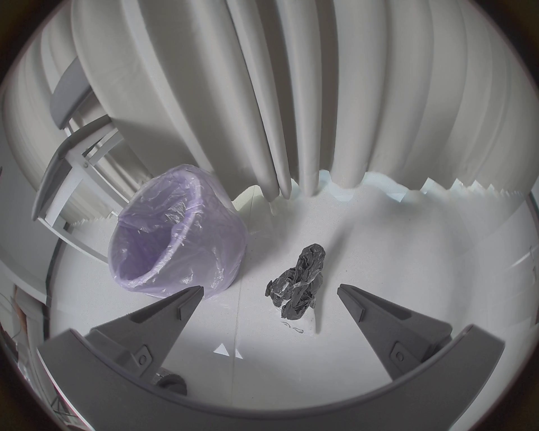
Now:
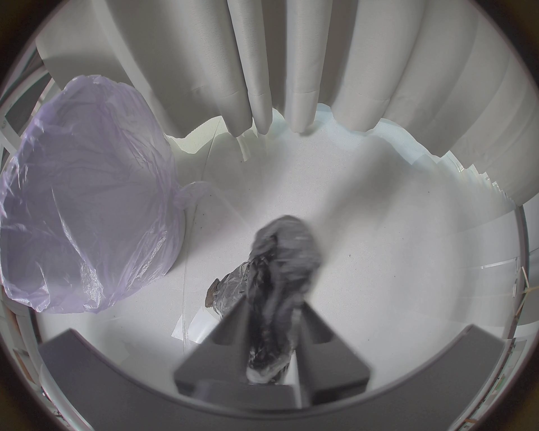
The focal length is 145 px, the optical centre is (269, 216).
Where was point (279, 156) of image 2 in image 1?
[297, 212]
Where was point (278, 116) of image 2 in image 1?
[295, 184]
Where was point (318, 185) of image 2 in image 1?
[323, 229]
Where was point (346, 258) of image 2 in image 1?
[344, 273]
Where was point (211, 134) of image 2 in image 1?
[250, 197]
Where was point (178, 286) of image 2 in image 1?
[234, 297]
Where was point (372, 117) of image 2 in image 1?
[355, 178]
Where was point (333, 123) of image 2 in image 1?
[332, 185]
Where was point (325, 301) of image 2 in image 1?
[332, 300]
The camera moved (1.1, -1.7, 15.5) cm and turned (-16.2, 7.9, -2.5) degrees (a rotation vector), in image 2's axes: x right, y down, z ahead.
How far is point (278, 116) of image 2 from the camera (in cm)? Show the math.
In image 1: (295, 184)
Lens distortion: too large to triangulate
Depth: about 31.4 cm
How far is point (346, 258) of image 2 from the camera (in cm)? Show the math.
In image 1: (344, 273)
Lens distortion: too large to triangulate
Depth: about 20.0 cm
